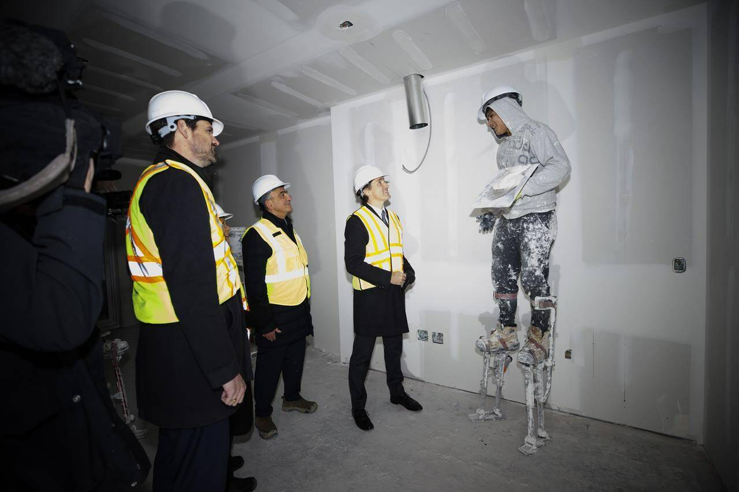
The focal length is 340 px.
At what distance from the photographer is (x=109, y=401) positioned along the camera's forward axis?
2.97 feet

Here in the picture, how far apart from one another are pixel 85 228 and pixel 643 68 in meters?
2.80

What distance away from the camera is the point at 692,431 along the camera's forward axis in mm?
2018

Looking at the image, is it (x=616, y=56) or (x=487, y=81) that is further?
(x=487, y=81)

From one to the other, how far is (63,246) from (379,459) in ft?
6.26

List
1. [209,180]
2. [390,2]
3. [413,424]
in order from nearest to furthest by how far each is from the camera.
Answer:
[209,180] → [390,2] → [413,424]

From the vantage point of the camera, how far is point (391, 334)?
2.34 metres

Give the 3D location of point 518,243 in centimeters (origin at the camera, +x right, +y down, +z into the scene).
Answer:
(93, -2, 216)

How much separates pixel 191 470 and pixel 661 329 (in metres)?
2.55

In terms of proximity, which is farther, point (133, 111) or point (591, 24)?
point (133, 111)

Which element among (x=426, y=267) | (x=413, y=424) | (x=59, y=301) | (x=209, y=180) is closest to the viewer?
(x=59, y=301)

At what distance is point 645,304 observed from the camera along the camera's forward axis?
212 cm

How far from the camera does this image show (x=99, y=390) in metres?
0.87

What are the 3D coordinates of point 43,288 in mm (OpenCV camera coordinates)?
(-621, 80, 657)

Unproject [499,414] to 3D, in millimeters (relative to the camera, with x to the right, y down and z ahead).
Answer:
(875, 1142, 2326)

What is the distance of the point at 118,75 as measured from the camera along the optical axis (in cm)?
258

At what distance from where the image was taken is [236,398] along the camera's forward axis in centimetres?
118

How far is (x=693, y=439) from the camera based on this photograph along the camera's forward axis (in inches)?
79.6

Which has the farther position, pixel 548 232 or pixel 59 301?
pixel 548 232

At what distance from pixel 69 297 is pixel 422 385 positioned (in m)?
2.71

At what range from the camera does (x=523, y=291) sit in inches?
97.9

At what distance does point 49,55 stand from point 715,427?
9.75 ft

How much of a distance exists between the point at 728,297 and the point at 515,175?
115 cm
